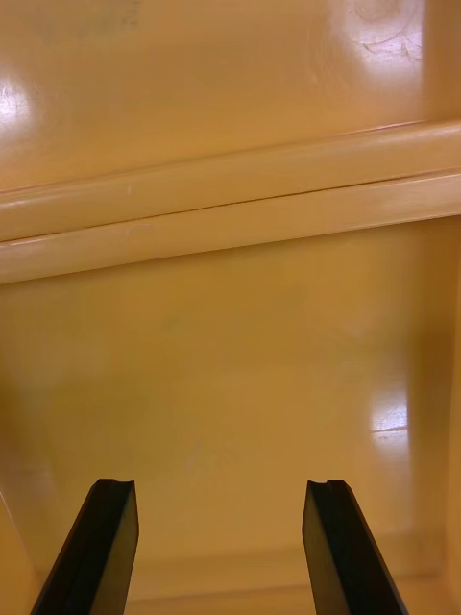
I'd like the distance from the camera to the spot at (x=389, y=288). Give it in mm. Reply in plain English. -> By my estimate, the spot at (x=389, y=288) is 209mm from the camera.
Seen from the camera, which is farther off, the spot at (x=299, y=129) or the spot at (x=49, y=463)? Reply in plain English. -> Depth comparison of the spot at (x=299, y=129) and the spot at (x=49, y=463): the farther is the spot at (x=49, y=463).
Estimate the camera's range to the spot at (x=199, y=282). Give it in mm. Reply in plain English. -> The image puts the spot at (x=199, y=282) at a depth of 208mm.
